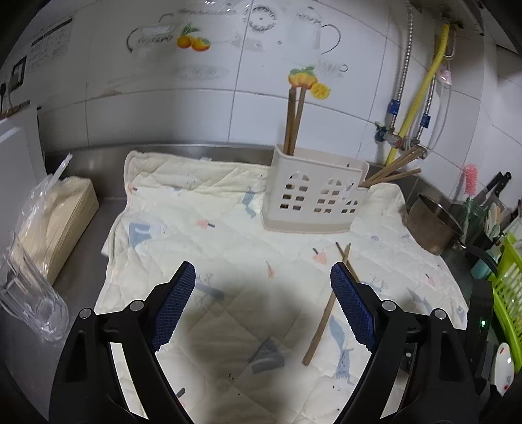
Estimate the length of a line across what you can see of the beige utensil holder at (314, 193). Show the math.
Physical span ~ 15.5 cm
Opposite edges: (308, 232), (324, 152)
Span in pixels = sqrt((324 - 308)**2 + (232 - 152)**2) = 82 px
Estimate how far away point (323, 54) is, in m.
0.310
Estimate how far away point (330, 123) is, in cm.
41.3
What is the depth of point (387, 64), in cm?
32.9
